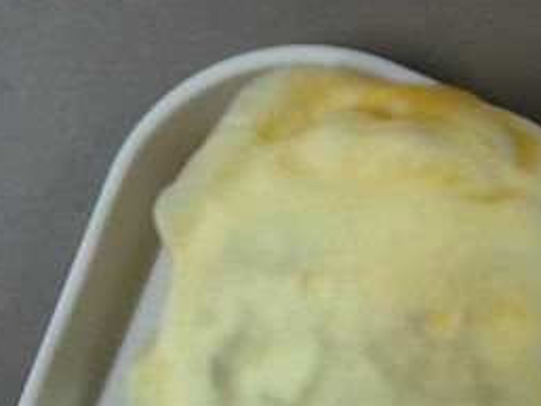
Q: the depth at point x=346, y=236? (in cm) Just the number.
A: 12.1
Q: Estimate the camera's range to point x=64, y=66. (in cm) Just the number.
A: 17.2
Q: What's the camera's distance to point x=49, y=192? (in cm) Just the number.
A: 17.6
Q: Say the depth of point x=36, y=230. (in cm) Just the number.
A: 17.8
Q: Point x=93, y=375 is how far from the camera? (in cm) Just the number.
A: 17.8
